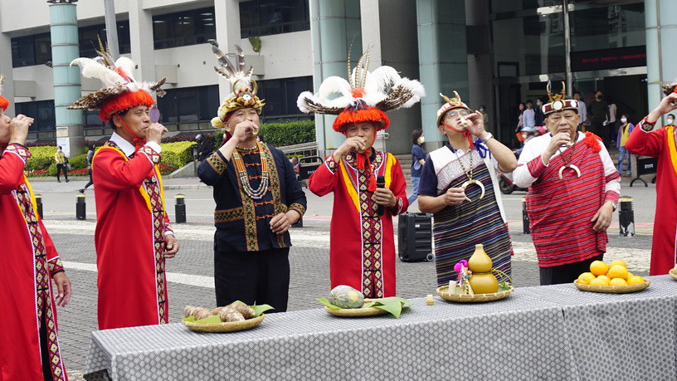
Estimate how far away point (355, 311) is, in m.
4.570
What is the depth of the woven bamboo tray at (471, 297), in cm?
477.0
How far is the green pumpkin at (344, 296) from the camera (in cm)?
462.9
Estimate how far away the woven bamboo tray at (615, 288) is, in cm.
489.8
